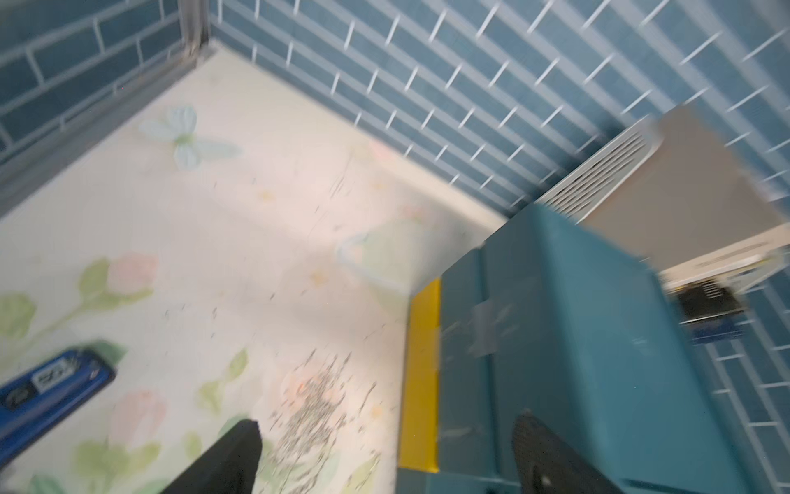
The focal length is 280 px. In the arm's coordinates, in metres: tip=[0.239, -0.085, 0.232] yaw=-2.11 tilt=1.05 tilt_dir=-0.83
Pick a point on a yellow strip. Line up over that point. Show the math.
Yellow strip: at (421, 376)
Spot straight below the gripper: (280, 427)
Error right in the picture ≈ 0.141 m
Error up in the picture ≈ 0.048 m
Picture right, in the arm's axes = (cos(yaw), sin(yaw)) = (cos(-2.11), sin(-2.11)) = (-0.513, -0.858)
Picture up, in the arm's axes = (-sin(yaw), cos(yaw)) = (0.858, -0.513)
Move = error right × picture right + error up × picture up = 0.141 × (-0.513, -0.858) + 0.048 × (0.858, -0.513) = (-0.031, -0.146) m
New position = tip + move = (0.239, -0.085) + (-0.031, -0.146) = (0.208, -0.231) m
Distance to move = √((-0.031)² + (-0.146)²) = 0.149 m
Already lined up (within 0.02 m)? 0.149 ≥ 0.02, so no
